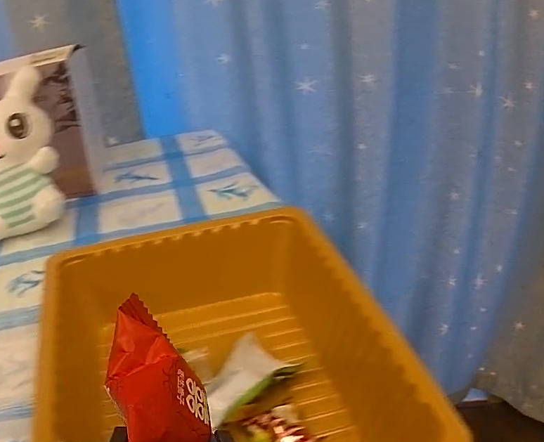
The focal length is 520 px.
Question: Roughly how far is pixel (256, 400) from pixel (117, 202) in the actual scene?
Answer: Roughly 0.366 m in a straight line.

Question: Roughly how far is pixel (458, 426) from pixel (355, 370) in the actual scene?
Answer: Roughly 0.095 m in a straight line.

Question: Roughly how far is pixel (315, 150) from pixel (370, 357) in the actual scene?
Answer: Roughly 0.580 m in a straight line.

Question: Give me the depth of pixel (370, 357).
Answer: Maybe 0.307 m.

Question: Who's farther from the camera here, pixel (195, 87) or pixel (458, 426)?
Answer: I'd go with pixel (195, 87).

